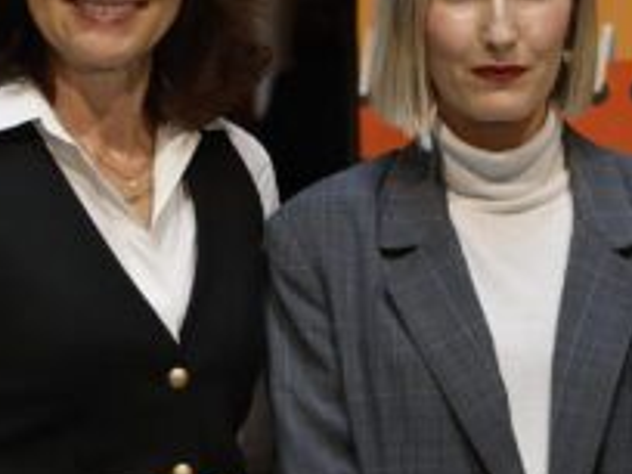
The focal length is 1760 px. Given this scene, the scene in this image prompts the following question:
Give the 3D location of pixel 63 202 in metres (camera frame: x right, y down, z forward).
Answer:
(-0.24, -0.03, 1.65)

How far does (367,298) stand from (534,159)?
0.21 meters

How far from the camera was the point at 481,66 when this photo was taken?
163cm

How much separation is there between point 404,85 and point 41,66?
359 mm

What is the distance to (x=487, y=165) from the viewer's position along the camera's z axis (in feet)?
5.44

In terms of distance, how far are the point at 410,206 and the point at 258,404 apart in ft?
0.94

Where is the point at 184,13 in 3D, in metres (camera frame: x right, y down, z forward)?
(-0.13, -0.23, 1.80)

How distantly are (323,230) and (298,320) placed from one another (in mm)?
92

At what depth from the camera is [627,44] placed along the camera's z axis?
2621 millimetres

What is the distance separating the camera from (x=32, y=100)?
1.67m

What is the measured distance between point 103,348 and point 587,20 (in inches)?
22.1

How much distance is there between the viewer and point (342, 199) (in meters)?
1.70

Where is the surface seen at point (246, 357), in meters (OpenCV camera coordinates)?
(-0.07, 0.12, 1.72)

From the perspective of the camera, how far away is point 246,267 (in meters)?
1.75

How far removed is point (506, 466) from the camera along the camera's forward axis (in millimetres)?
1572

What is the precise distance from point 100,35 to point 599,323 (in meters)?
0.54

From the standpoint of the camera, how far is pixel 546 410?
160 centimetres

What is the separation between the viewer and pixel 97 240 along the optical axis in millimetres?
1652
